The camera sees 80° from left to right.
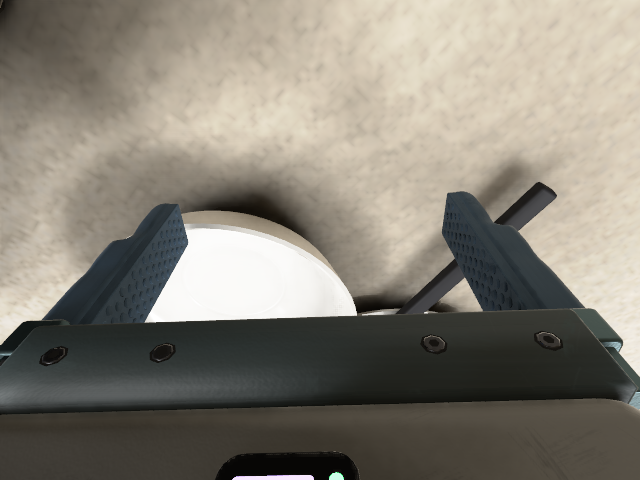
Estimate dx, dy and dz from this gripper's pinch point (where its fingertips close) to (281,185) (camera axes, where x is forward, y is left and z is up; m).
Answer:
(0.055, 0.019, 0.022)

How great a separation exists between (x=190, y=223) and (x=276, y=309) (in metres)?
0.116

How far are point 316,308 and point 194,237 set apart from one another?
0.311 feet

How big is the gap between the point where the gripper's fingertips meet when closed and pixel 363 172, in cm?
6.4

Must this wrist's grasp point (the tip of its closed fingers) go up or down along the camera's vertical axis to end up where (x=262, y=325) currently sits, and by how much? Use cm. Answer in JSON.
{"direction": "down", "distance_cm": 2.6}

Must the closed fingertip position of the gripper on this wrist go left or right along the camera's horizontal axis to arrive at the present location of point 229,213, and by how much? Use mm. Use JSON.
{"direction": "left", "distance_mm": 44}

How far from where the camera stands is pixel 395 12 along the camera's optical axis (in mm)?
164

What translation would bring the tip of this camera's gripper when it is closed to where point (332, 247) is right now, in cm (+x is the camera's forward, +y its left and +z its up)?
(8.6, -1.1, -1.4)

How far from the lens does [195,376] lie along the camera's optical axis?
6.6cm

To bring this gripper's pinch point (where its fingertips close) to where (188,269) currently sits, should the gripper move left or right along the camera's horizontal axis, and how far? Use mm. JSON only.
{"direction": "left", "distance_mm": 83}

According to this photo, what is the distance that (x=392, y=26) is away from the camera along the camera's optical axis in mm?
167

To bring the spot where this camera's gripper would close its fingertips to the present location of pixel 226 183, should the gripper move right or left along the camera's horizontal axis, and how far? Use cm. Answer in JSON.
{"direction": "left", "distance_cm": 5.0}

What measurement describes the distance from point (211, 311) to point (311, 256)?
12.0cm

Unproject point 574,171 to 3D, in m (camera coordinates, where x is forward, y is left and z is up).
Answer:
(0.215, -0.143, 0.039)

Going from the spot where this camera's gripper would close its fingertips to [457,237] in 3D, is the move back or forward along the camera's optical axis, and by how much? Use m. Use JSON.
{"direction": "back", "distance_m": 0.020}

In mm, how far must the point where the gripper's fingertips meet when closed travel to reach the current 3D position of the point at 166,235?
59

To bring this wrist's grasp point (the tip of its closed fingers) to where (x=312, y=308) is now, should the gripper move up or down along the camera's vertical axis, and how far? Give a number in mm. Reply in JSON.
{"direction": "down", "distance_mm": 57}

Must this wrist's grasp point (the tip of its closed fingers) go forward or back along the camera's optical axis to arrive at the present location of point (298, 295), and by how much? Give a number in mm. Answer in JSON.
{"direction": "forward", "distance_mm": 99}

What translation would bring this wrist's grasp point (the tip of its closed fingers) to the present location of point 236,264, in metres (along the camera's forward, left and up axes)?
(0.085, 0.051, -0.025)

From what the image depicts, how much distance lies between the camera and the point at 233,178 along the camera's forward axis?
0.215m
